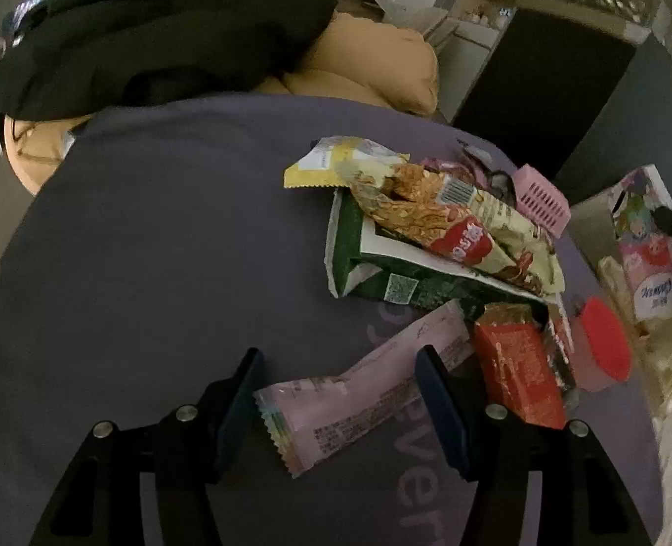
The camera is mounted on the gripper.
Where in the image do you see the long pale-pink sachet, and how far from the camera (in m)?
[366, 390], 0.12 metres

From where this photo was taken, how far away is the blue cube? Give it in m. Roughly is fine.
Not found

Range to pixel [98, 285]? Give it in m. Roughly is fine.
0.12

Locate a torn green-and-white bag with one point.
[381, 266]

Where in the image can you see a red label?
[462, 227]

What's the z-distance of pixel [227, 331] from the camera? Give it in m. Roughly is fine.
0.13

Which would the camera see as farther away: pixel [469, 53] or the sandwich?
Not visible

Work out which of pixel [432, 284] and the stiff orange-red carton-like packet is closer to the camera.
stiff orange-red carton-like packet

